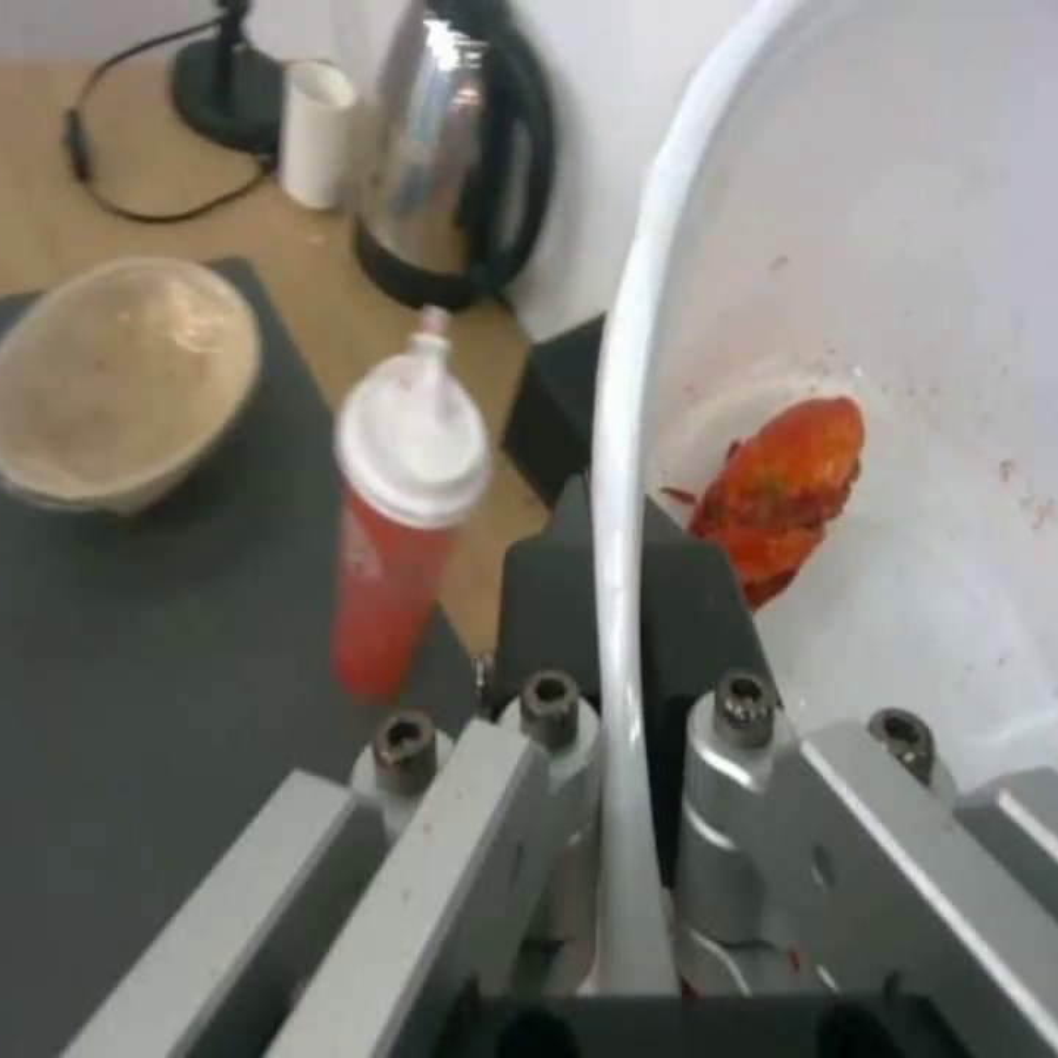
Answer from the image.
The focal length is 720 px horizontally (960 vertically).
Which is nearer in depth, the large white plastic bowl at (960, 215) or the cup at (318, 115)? the large white plastic bowl
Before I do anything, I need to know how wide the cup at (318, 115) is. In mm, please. around 73 mm
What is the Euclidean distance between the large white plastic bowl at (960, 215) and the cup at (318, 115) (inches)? around 27.1 in
